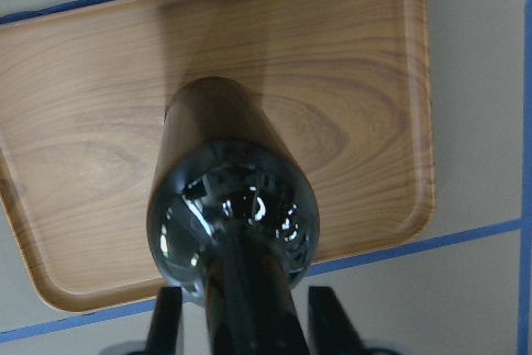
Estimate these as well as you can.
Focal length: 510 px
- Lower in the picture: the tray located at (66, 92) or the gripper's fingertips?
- The gripper's fingertips are lower in the picture.
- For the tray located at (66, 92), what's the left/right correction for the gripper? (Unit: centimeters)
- Looks like 10.8 centimetres left.
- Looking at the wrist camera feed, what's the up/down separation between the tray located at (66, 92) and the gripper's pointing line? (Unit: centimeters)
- That's 6.5 centimetres up, gripper frame.
